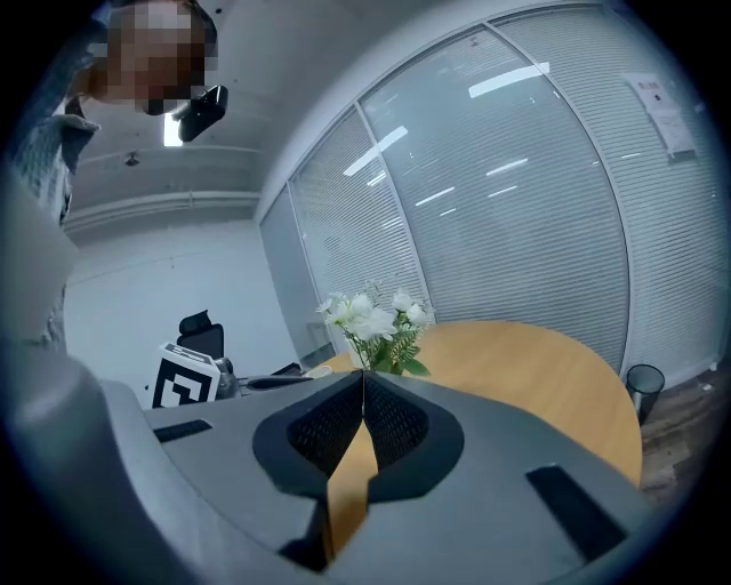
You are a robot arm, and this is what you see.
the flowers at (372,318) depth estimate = 0.247 meters
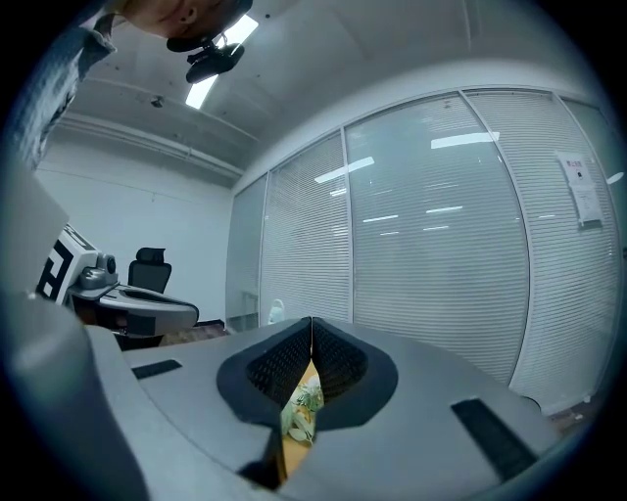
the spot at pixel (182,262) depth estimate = 1.832 meters
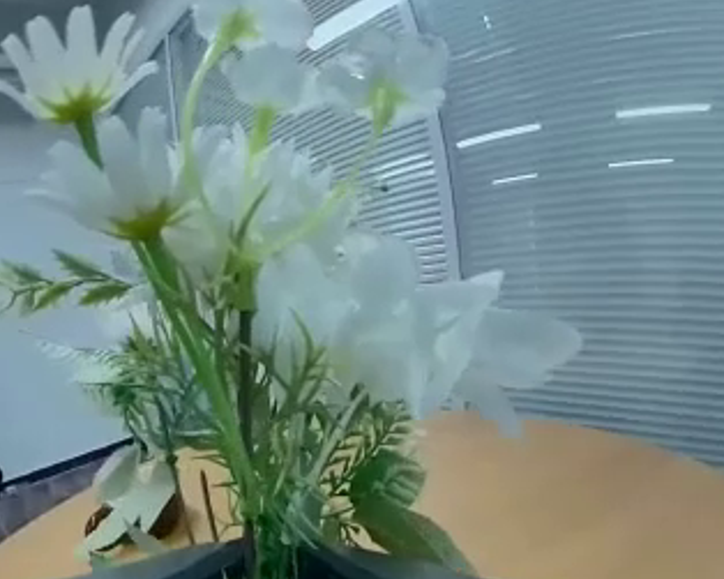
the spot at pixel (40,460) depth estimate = 1.463 meters
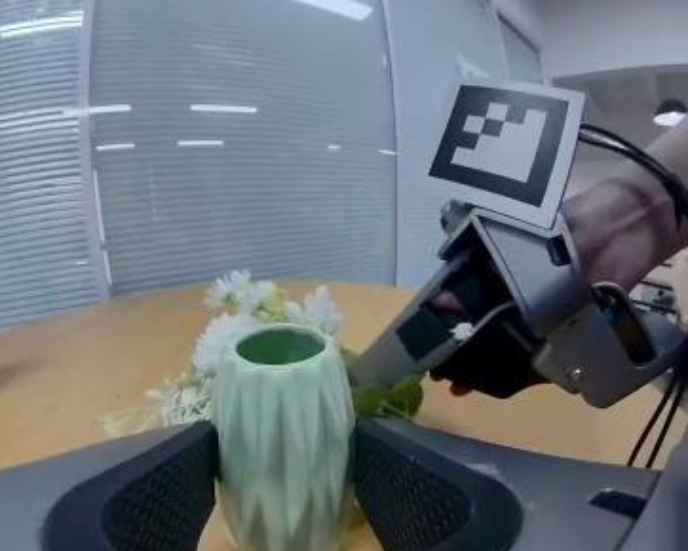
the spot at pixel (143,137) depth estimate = 0.593 meters
